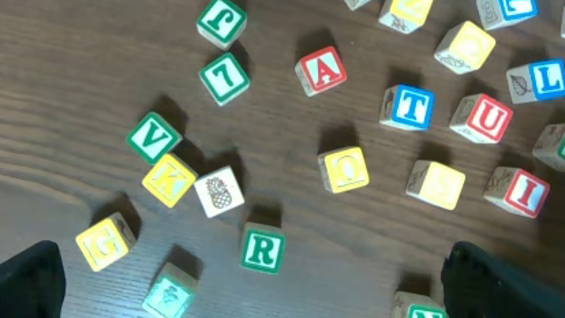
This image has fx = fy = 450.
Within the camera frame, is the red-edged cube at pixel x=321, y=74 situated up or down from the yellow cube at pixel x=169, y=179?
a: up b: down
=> a
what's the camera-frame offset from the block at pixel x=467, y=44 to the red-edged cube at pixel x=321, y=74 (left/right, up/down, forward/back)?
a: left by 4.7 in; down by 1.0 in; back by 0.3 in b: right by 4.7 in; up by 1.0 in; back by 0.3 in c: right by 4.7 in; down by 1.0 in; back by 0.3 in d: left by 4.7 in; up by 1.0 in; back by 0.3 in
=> a
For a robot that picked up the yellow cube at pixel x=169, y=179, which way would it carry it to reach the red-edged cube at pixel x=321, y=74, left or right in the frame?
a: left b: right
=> b
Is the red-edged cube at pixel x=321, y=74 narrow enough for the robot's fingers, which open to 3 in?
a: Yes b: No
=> a
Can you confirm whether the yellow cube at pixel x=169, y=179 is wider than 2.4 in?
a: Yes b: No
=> b
